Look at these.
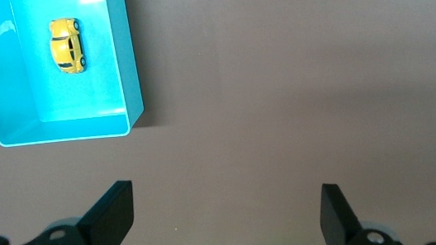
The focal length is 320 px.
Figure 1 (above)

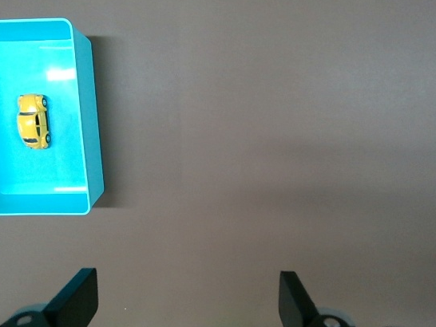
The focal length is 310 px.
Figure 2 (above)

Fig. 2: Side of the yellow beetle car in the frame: left.
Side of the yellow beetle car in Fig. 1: left.
